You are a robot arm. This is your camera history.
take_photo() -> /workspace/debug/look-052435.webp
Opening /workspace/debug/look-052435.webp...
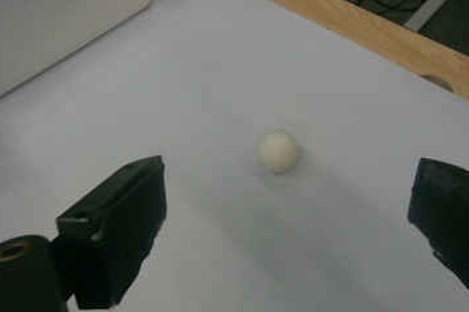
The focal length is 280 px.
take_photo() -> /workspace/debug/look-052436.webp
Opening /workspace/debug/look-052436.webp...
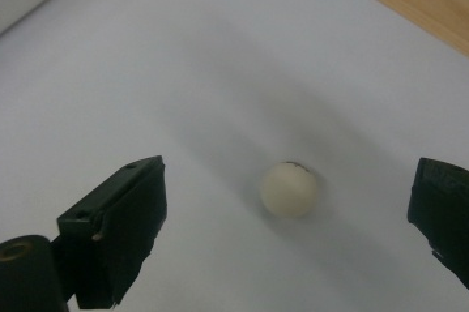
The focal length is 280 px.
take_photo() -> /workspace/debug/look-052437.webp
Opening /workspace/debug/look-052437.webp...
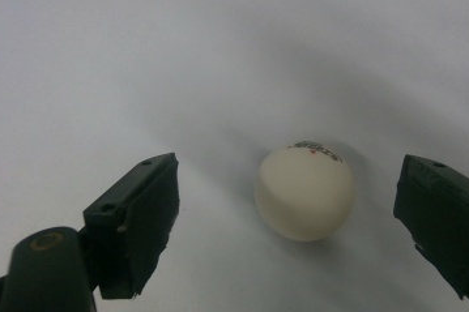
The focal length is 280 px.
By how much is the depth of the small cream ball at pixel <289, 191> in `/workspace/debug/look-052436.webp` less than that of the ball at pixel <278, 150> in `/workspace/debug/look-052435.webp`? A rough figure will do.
6 cm
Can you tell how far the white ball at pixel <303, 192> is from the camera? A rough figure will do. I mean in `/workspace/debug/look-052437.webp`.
10 cm
